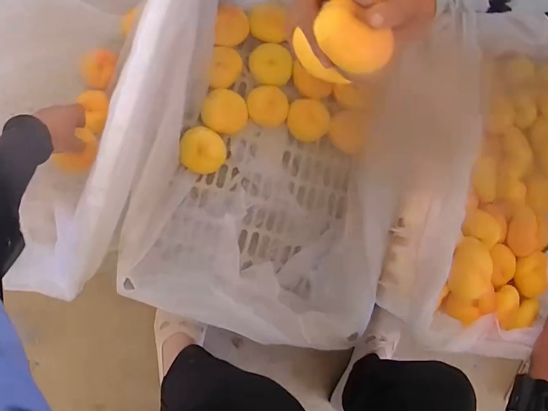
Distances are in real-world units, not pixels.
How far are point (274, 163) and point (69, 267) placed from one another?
15.46 inches

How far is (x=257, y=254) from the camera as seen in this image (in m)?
0.661

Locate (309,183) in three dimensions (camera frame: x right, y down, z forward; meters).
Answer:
(0.062, -0.038, 0.673)

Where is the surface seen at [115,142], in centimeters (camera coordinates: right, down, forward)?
(-14.8, -6.0, 34.4)

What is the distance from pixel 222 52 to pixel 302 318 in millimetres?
429

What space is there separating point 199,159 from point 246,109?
11.1cm

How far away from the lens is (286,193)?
26.25 inches

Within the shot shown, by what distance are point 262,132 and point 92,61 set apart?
30.8 centimetres

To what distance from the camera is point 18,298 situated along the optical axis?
60.0 centimetres

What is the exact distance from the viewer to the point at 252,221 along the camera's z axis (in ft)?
2.150

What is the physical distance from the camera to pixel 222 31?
1.967ft

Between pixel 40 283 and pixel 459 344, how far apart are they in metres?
0.500

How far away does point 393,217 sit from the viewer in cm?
57.2

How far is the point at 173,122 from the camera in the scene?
0.510 m

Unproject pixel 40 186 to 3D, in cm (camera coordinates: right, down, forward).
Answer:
(-33.3, -2.9, 48.8)

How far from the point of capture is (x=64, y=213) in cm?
43.2

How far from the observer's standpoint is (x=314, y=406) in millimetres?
713
